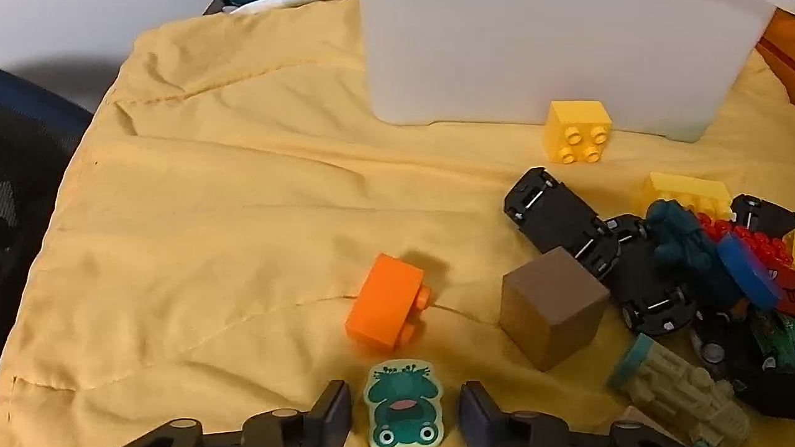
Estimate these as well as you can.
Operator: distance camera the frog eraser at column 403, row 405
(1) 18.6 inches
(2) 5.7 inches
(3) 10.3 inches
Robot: (2) 5.7 inches
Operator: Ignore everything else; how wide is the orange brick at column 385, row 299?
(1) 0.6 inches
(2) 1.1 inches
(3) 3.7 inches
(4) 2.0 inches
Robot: (2) 1.1 inches
